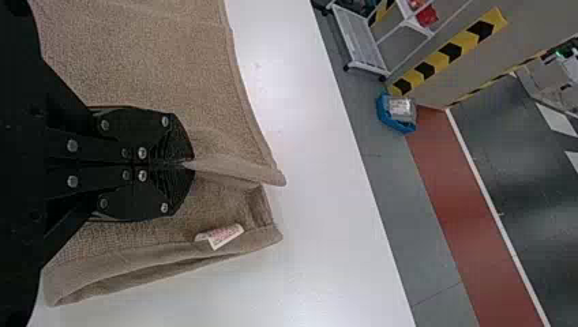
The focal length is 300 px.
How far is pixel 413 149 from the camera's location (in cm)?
212.0

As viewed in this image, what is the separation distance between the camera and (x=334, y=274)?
0.295 m

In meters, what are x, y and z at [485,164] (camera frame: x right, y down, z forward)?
(1.826, 0.018, 2.785)

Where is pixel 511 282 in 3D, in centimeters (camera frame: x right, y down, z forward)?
(158.4, 87.4, 212.5)

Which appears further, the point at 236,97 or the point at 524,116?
the point at 524,116

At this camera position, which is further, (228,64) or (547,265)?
(547,265)

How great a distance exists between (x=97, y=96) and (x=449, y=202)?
7.445ft

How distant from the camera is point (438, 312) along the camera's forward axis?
1551 mm

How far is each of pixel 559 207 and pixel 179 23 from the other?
4642mm

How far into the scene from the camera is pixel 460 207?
7.063 ft

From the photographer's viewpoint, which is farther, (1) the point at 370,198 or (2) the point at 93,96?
(1) the point at 370,198

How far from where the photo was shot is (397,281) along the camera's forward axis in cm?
33.6

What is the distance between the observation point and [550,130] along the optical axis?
16.301 ft

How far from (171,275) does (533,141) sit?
519.4 cm

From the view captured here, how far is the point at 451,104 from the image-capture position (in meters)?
2.589

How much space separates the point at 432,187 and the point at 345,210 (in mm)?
1950

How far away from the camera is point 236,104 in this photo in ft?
1.001
